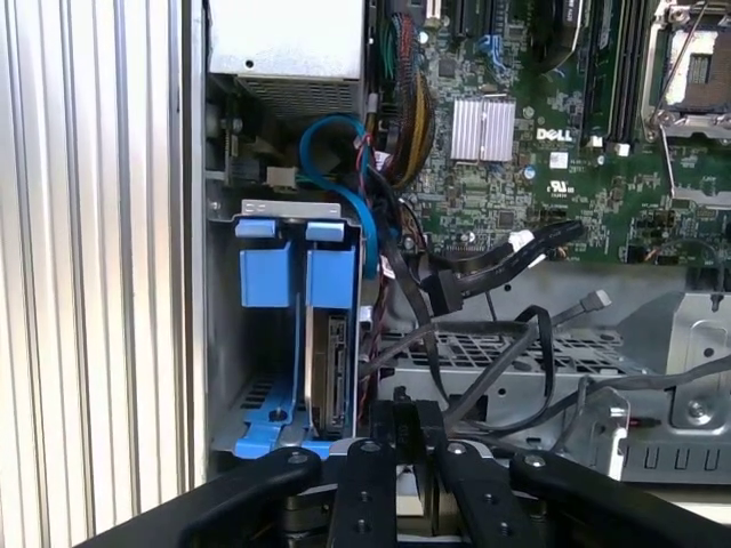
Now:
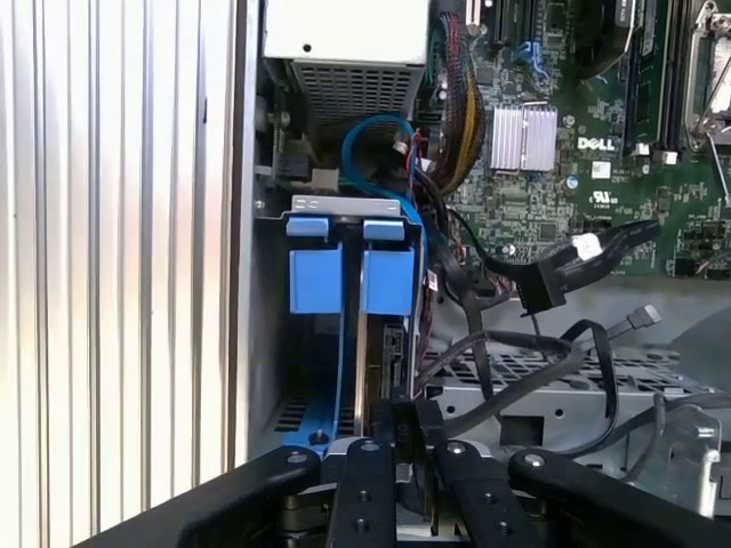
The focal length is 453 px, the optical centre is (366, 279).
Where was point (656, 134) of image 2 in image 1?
[607, 127]
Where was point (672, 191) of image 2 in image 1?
[626, 181]
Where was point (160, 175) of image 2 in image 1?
[136, 164]
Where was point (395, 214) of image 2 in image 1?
[336, 216]
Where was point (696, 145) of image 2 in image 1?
[651, 136]
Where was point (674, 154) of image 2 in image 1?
[626, 146]
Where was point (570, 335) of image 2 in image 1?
[523, 317]
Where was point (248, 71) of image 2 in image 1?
[194, 87]
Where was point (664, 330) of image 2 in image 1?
[614, 312]
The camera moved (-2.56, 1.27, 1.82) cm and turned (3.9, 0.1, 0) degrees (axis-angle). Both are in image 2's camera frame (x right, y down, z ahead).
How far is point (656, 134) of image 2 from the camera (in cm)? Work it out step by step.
Match in image 1: (607, 127)
Lens distortion: small
Without the rotation = (607, 127) rotated by (-3.9, -0.1, 0) degrees = (601, 161)
Parallax in x = 601 - 656 = -55 px
Pixels from centre = 601 - 366 = 235 px
Depth = (focal length * move right - pixels from centre * move ahead) / parallax = (453 * (-2.56) - 235 * 1.82) / (-55) = (-1159.68 - 427.7) / (-55) = -1587.38 / (-55) = 28.9 cm
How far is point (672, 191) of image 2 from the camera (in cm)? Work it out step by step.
Match in image 1: (626, 181)
Lens distortion: small
Without the rotation = (626, 181) rotated by (-3.9, -0.1, 0) degrees = (622, 213)
Parallax in x = 622 - 672 = -50 px
Pixels from centre = 622 - 366 = 256 px
Depth = (focal length * move right - pixels from centre * move ahead) / parallax = (453 * (-2.56) - 256 * 1.82) / (-50) = (-1159.68 - 465.92) / (-50) = -1625.6 / (-50) = 32.5 cm
